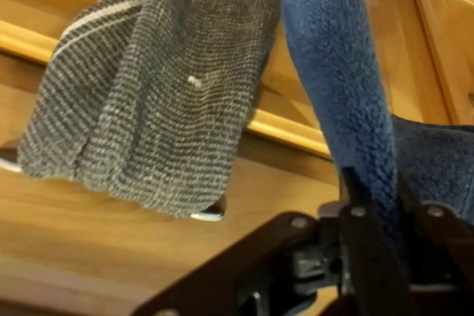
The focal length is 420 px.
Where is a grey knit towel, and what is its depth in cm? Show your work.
Position in the image: (149, 87)
Opposite edges: (62, 35), (254, 98)
Size in pixels = sqrt((254 - 62)^2 + (98 - 35)^2) = 202 px
Real size: about 11.5 cm
Distance = focal length * real size / size in pixels = 420 * 11.5 / 202 = 23.9 cm
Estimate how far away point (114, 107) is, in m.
0.214
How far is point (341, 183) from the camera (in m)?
0.158
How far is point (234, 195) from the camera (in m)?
0.267
